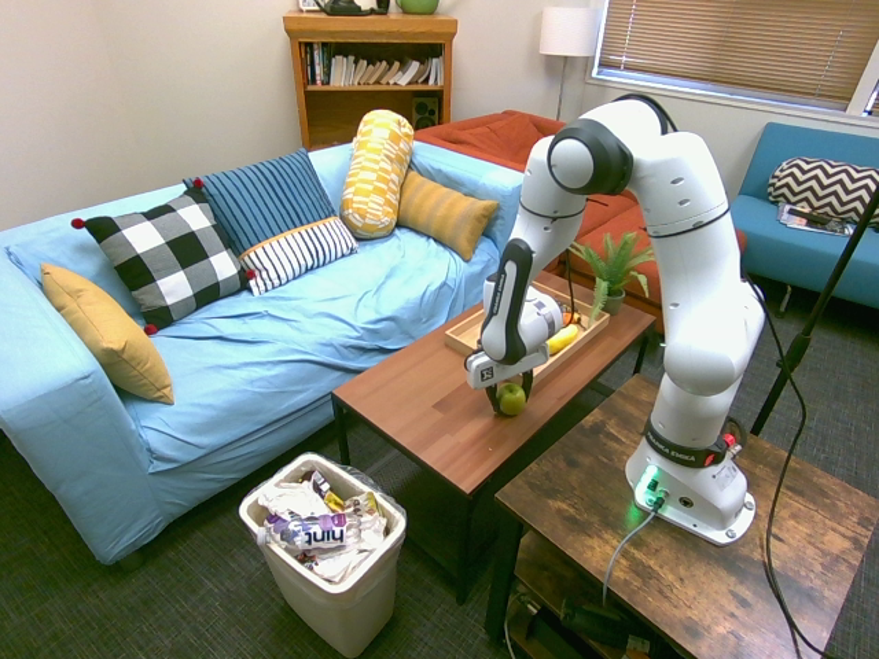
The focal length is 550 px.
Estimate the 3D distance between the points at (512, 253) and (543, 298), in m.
0.169
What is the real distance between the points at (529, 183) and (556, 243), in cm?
11.1
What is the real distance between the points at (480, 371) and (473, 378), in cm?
2.1
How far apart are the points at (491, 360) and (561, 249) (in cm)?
33.3
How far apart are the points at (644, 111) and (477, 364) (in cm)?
59.3
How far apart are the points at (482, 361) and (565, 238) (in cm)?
35.7
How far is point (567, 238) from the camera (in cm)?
93.6
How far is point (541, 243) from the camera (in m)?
0.924
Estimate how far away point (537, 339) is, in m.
1.031
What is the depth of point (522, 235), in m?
0.939
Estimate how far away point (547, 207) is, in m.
0.899
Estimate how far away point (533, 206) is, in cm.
91.6
